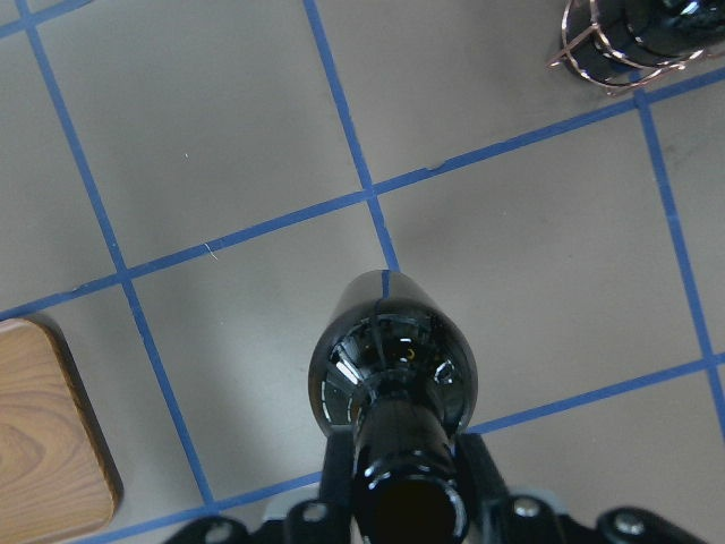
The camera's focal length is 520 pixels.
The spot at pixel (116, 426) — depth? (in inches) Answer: About 19.9 in.
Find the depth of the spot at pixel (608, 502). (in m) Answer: 0.490 m.
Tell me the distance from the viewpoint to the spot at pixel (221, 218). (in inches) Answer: That's 18.7 in.
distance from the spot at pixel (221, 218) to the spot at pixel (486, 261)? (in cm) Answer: approx 24.2 cm
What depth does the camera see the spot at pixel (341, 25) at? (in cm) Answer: Its depth is about 45.0 cm.
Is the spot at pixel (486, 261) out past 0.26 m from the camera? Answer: yes
